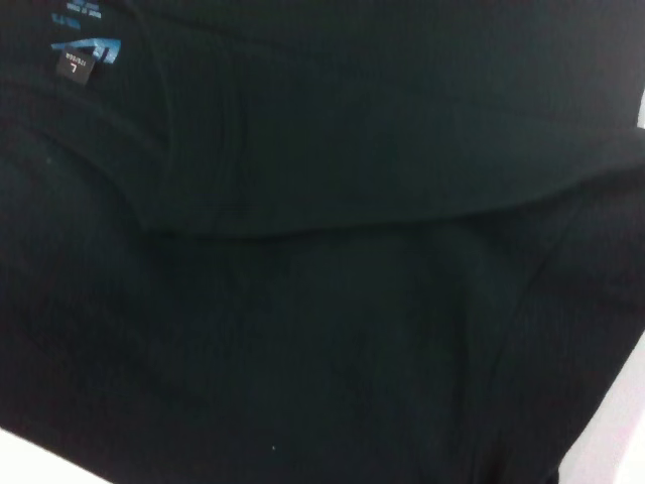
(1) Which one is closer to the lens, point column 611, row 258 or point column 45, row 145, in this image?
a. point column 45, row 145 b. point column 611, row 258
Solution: b
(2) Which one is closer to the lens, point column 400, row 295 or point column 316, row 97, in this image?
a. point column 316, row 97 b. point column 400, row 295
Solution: b
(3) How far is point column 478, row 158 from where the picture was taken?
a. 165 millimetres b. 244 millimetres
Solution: b
